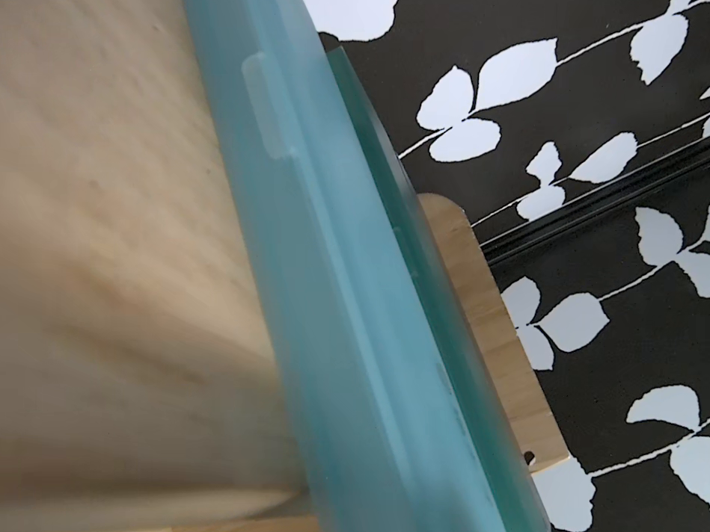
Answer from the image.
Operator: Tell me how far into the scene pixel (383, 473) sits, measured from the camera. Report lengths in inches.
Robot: 3.6 in.
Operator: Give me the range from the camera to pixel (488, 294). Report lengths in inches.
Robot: 13.1 in.
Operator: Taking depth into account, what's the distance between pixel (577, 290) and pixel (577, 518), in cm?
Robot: 29.8 cm.
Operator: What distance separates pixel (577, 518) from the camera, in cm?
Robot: 60.9 cm.
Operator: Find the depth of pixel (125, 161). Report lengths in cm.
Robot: 7.9 cm.
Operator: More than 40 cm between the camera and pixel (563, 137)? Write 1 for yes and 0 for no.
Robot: 1
